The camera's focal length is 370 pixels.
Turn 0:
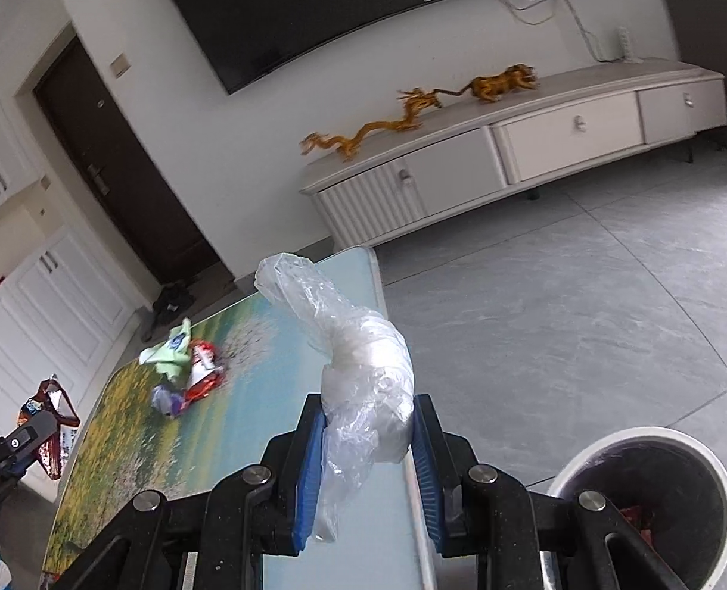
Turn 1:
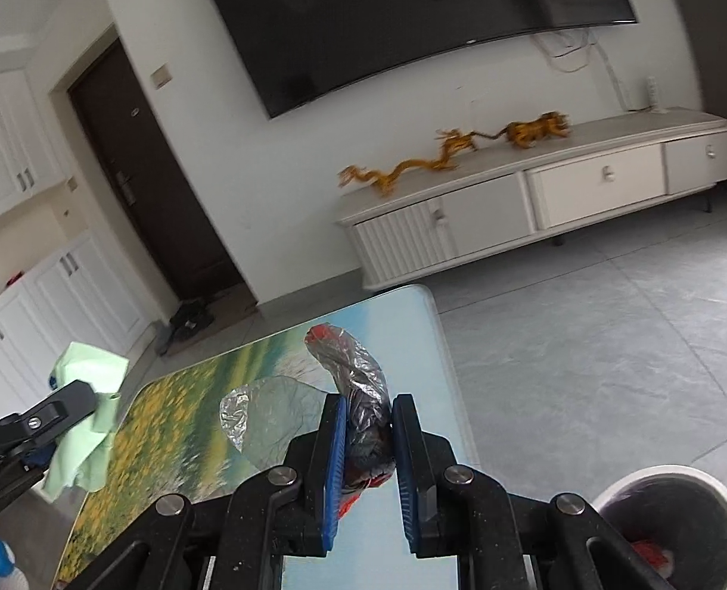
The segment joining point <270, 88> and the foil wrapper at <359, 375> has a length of 1.333 metres.
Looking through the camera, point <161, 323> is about 2.310 metres away.
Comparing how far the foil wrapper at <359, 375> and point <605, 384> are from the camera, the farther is point <605, 384>.
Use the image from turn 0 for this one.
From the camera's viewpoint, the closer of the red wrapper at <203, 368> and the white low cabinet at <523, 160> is the red wrapper.
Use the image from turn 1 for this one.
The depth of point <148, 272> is 2.238 metres.
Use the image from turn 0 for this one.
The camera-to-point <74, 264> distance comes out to 1.822 metres.
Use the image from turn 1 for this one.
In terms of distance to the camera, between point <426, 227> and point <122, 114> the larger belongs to point <122, 114>.
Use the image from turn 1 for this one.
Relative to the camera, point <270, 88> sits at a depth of 1.153 metres.
